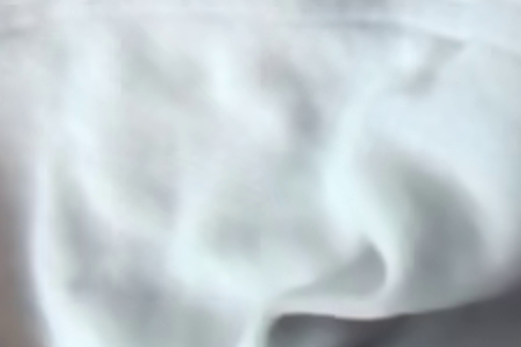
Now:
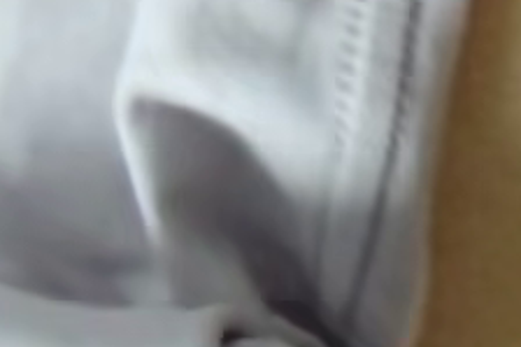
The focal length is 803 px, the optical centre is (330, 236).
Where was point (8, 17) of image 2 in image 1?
out of view
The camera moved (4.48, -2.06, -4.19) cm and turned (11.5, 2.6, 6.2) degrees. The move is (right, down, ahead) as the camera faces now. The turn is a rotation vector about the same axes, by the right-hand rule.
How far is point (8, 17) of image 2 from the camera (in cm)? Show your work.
In image 1: out of view, so can't triangulate
Depth by eye ≈ 11.5 cm
